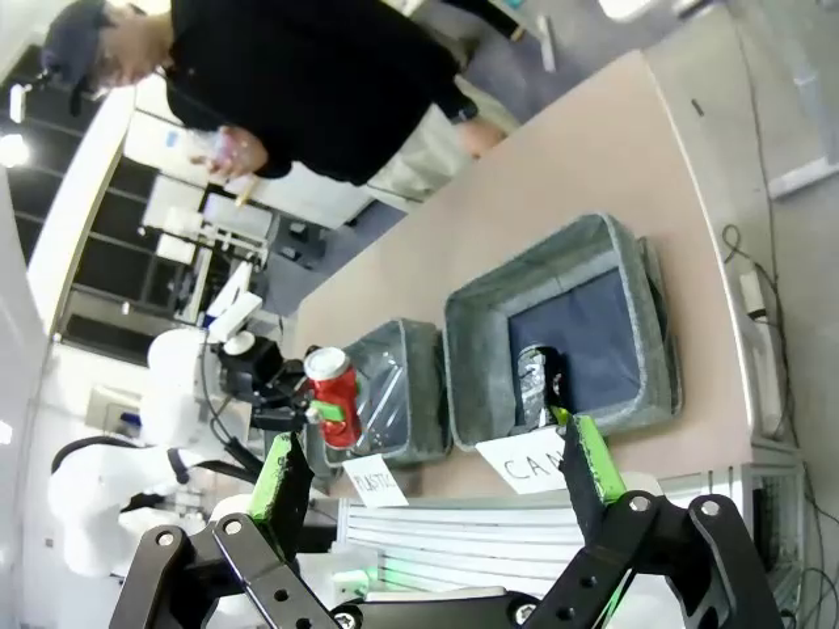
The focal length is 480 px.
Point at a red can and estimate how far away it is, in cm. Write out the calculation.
Pixel: (331, 372)
Edges: (313, 403), (355, 394)
Apparent size = √((355 − 313)² + (403 − 394)²) = 43 px
Real size ≈ 5.1 cm
Distance from the camera = focal length × real size ÷ apparent size = 480 × 5.1 ÷ 43 = 56.9 cm
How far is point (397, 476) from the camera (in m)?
0.814
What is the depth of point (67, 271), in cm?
419.6
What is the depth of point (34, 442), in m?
3.979
